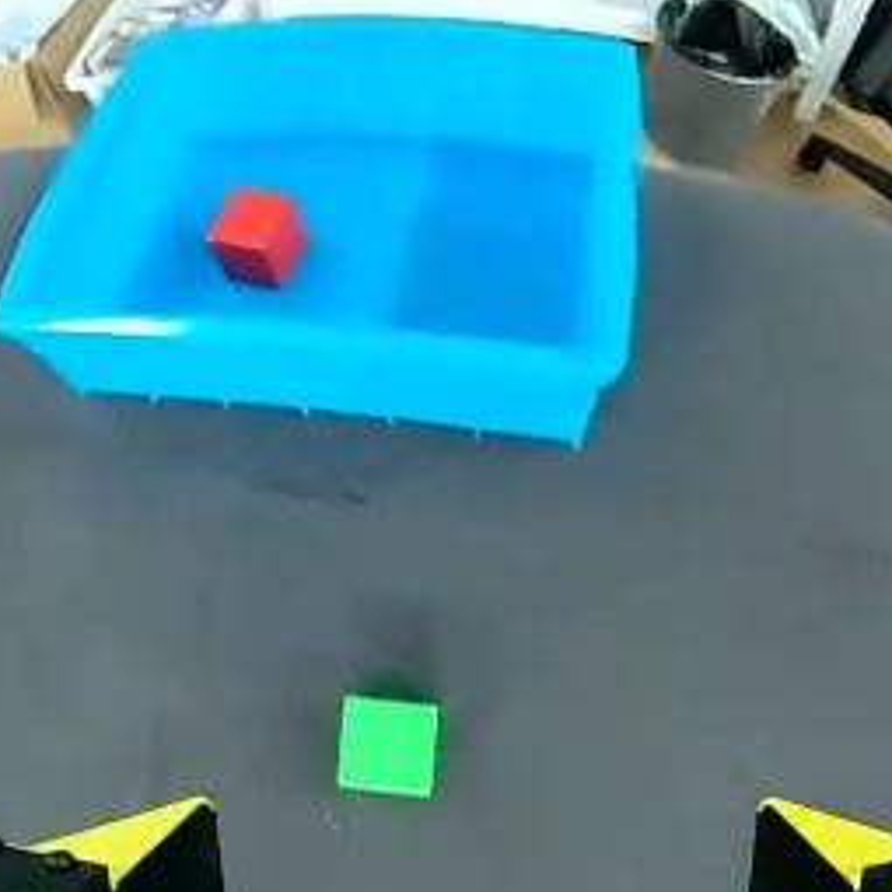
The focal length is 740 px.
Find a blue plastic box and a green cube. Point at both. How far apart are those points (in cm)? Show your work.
Blue plastic box: pixel (456, 159), depth ≈ 30.8 cm
Green cube: pixel (386, 753), depth ≈ 22.0 cm
Gap across the image ≈ 24.5 cm
Depth gap = 30.8 - 22.0 = 8.8 cm
Straight-line distance = √(gap across the image² + depth gap²) = √(24.5² + 8.8²) = 26.0 cm
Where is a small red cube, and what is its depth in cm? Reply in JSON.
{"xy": [260, 225], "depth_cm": 26.0}
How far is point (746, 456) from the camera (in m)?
0.281
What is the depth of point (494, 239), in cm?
29.7
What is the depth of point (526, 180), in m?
0.305
